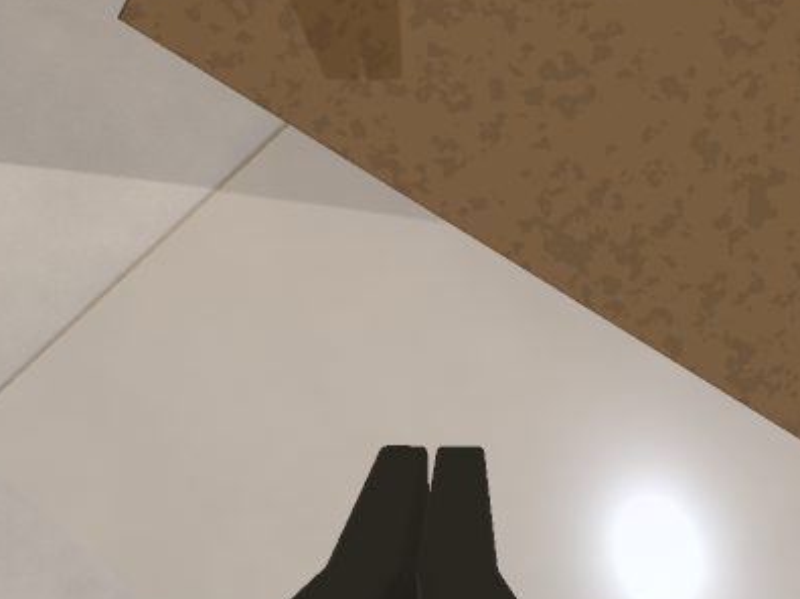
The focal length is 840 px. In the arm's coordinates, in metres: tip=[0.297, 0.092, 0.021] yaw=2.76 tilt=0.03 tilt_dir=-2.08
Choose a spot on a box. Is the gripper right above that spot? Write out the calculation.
Box: at (655, 27)
Where the gripper would land: (478, 231)
Offset right in the picture ≈ 0.032 m
Offset up in the picture ≈ 0.052 m
Picture right, in the arm's axes = (cos(yaw), sin(yaw)) = (cos(2.76), sin(2.76)) = (-0.928, 0.372)
Picture up, in the arm's axes = (-sin(yaw), cos(yaw)) = (-0.372, -0.928)
Move = offset right · picture right + offset up · picture up = 0.032 · (-0.928, 0.372) + 0.052 · (-0.372, -0.928) = (-0.049, -0.036) m
New position = tip + move = (0.297, 0.092) + (-0.049, -0.036) = (0.248, 0.056) m
Distance to move = √((-0.049)² + (-0.036)²) = 0.061 m
Lined up (within 0.02 m)? 0.061 ≥ 0.02, so no
